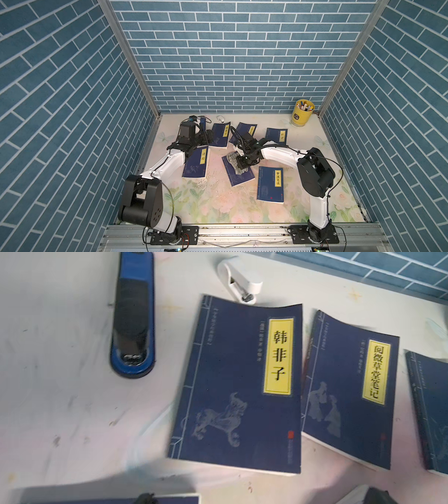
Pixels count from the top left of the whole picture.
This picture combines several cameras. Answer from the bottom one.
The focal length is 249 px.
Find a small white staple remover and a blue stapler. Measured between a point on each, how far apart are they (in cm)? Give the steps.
Small white staple remover: pixel (239, 281), depth ≈ 31.4 cm
Blue stapler: pixel (134, 309), depth ≈ 21.3 cm
Gap across the image ≈ 9.4 cm
Depth gap = 31.4 - 21.3 = 10.1 cm
Total distance = sqrt(gap across the image^2 + depth gap^2) = sqrt(9.4^2 + 10.1^2) = 13.8 cm
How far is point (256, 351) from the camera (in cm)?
29.4
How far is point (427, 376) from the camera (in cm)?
41.6
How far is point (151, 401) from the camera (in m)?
0.244
